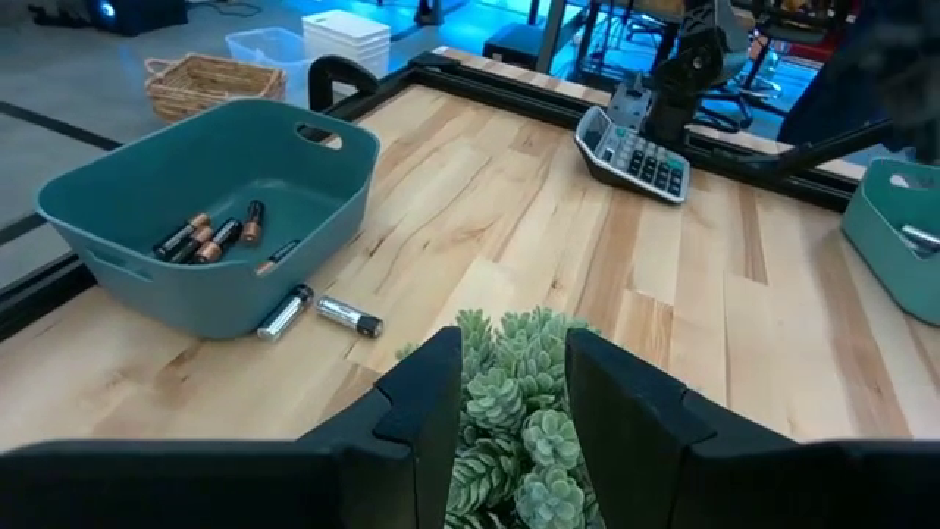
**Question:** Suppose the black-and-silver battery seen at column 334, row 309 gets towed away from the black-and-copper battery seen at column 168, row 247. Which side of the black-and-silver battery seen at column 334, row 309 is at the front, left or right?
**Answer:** right

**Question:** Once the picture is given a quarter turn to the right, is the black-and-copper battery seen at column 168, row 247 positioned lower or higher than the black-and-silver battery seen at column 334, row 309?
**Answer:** higher

